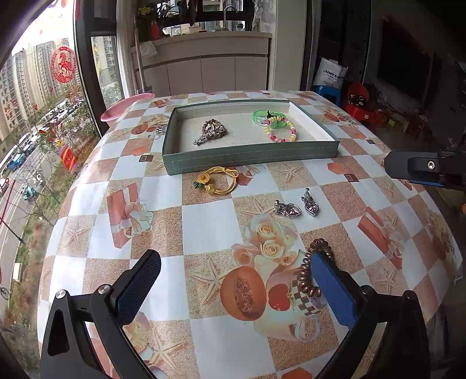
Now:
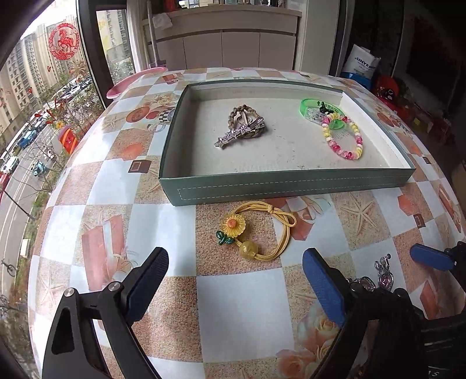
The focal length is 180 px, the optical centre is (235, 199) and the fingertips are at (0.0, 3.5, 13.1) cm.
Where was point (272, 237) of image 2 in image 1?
[226, 184]
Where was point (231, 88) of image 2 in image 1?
[205, 109]
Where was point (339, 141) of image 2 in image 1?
[278, 134]
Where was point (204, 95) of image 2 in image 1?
[185, 115]
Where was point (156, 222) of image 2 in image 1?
[159, 183]
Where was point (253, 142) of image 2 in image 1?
[217, 140]
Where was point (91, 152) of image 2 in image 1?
[108, 153]
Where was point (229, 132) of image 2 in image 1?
[202, 135]
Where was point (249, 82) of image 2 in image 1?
[219, 103]
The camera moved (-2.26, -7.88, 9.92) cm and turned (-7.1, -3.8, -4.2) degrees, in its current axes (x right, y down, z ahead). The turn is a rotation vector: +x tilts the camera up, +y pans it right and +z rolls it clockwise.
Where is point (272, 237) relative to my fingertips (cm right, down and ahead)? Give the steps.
In image 1: (226, 184)
Lens distortion: small
Corrected for the turn = (226, 184) rotated by (7.1, 3.8, 4.2) degrees = (240, 161)
Parallax in y = 161 - 237 = -76 px
Pixels from centre = 161 - 199 = -38 px
Depth = (focal length * move down - pixels from centre * move ahead) / parallax = (180 * (-7.88) - (-38) * 9.92) / (-76) = (-1418.4 - (-376.96)) / (-76) = -1041.44 / (-76) = 13.7 cm
Right of the camera = (x - centre x) * depth / focal length = (272 - 235) * 13.7 / 180 = 2.8 cm
Down from the camera = (y - centre y) * depth / focal length = (237 - 199) * 13.7 / 180 = 2.9 cm
Offset = (right, down, depth) - fingertips = (2.8, 2.9, 13.7) - (0.0, 3.5, 13.1) = (2.8, -0.6, 0.6) cm
Between the fingers? maybe
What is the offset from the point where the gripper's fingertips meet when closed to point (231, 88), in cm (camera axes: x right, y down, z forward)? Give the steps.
In image 1: (205, 109)
Lens distortion: too large to triangulate
Depth ≈ 25.4 cm
Right of the camera ≈ -0.6 cm
Down from the camera ≈ -18.1 cm
Offset = (right, down, depth) - fingertips = (-0.6, -18.1, 25.4) - (0.0, 3.5, 13.1) = (-0.6, -21.6, 12.3) cm
Between the fingers? no
